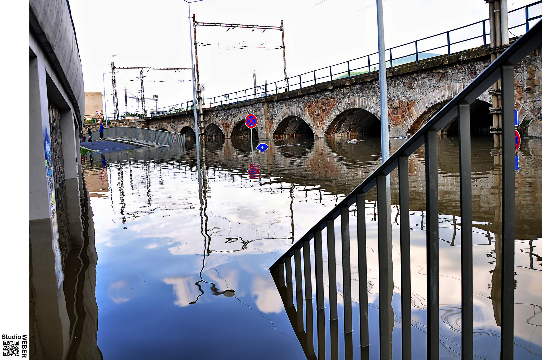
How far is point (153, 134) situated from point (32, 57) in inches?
1075

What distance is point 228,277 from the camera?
11.5 ft

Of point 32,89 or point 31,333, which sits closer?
point 31,333

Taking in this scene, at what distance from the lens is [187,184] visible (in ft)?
30.1

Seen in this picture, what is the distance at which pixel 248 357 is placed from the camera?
232cm

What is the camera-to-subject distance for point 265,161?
13703 millimetres

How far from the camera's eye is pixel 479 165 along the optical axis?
8.58m

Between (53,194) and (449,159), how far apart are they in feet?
29.0

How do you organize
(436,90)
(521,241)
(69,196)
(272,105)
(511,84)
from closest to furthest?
(511,84) → (521,241) → (69,196) → (436,90) → (272,105)

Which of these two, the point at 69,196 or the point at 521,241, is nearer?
the point at 521,241

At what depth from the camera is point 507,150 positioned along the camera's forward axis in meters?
1.11

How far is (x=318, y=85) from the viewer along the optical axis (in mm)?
25281

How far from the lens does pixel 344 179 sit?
27.4 ft

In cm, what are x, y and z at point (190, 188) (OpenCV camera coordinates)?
(-166, 17, 856)

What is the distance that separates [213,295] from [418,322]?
1.46m

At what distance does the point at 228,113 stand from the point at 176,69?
13.5 m

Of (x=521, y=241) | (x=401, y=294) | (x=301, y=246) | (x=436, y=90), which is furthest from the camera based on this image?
(x=436, y=90)

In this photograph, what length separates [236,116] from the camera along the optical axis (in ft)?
119

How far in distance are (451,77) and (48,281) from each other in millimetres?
17260

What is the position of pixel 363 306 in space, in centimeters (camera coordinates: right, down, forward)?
(47, 64, 212)

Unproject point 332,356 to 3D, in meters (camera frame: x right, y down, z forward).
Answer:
(0.35, 0.99, 2.34)

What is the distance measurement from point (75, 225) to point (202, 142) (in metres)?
30.2

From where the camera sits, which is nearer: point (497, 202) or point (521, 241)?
point (521, 241)
